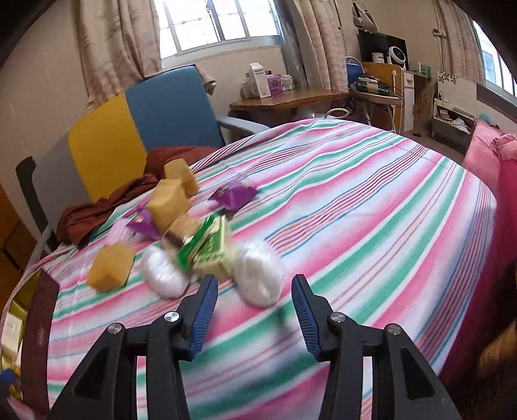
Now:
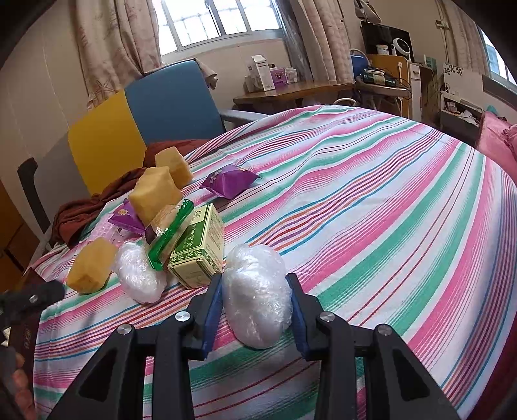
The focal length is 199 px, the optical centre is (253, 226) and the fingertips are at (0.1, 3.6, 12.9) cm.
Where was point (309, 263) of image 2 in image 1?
[301, 265]
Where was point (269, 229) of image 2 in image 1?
[269, 238]
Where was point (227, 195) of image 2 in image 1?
[234, 207]
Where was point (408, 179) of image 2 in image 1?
[387, 195]
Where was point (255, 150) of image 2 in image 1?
[255, 165]
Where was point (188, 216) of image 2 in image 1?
[209, 227]
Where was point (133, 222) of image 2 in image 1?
[148, 227]
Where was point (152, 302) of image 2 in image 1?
[176, 296]
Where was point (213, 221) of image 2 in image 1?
[225, 230]
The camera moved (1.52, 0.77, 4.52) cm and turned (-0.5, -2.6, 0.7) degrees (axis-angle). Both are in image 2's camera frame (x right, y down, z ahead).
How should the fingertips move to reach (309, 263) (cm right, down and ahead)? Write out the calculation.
Same point in image 1: (301, 265)
Lens distortion: small
With the camera's turn undone = (301, 265) rotated by (0.5, 2.6, -0.7) degrees = (311, 263)
Shift in x = 311 - 309 = 2 px, too small to triangulate
Depth ≈ 13.6 cm
Right of the camera ≈ 4.0 cm
Down from the camera ≈ 2.7 cm
Offset = (right, down, depth) - fingertips = (4.0, 2.7, 13.6) - (0.1, 3.6, 12.9) = (3.9, -0.9, 0.7) cm
Is that point where the fingertips would close? maybe
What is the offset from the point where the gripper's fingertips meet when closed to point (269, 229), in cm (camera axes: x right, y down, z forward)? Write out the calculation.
Same point in image 1: (269, 238)
Lens distortion: small
With the camera's turn undone = (269, 238) rotated by (0.5, 2.6, -0.7) degrees = (278, 236)
Shift in x = 278 - 269 = 9 px, too small to triangulate
Depth ≈ 17.5 cm
Right of the camera = (x - centre x) * depth / focal length = (269 - 253) * 17.5 / 199 = 1.4 cm
Down from the camera = (y - centre y) * depth / focal length = (229 - 226) * 17.5 / 199 = 0.3 cm
Offset = (right, down, depth) - fingertips = (1.4, 0.3, 17.5) - (0.1, 3.6, 12.9) = (1.3, -3.3, 4.6) cm
Is that point where the fingertips would close? no
